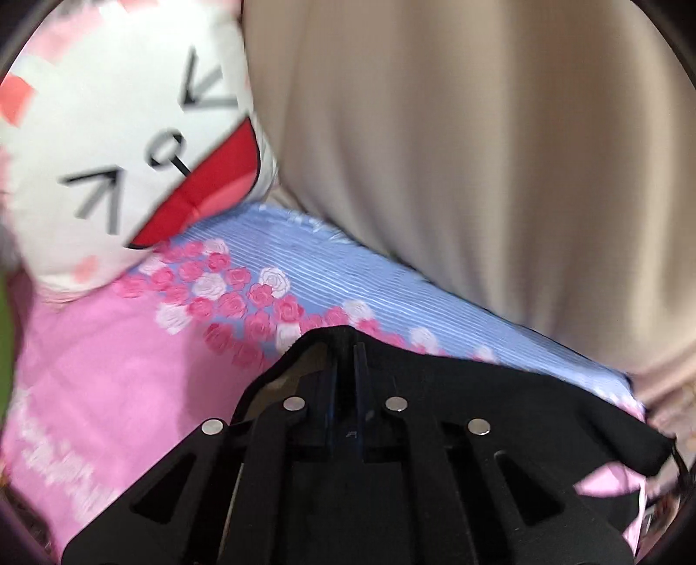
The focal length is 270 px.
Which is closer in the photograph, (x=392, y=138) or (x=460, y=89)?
(x=460, y=89)

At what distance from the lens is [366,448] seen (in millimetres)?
62

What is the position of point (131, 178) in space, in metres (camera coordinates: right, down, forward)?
(-0.190, -0.092, 0.166)

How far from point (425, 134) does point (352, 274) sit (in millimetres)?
191

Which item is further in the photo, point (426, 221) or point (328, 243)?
point (328, 243)

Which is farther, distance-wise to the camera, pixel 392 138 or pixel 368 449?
pixel 392 138

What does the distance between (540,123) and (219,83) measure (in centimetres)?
30.2

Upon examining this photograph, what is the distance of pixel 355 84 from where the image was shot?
0.680 ft

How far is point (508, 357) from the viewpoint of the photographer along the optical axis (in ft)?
1.098

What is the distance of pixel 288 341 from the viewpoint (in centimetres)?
25.5

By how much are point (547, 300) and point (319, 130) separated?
0.374 meters

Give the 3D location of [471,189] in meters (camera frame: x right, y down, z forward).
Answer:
(0.129, -0.096, 0.243)

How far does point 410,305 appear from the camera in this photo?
0.340 metres

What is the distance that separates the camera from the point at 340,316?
0.965 feet

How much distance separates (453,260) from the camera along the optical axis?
332mm

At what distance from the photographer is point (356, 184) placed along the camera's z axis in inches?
11.94

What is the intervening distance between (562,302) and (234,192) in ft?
1.494
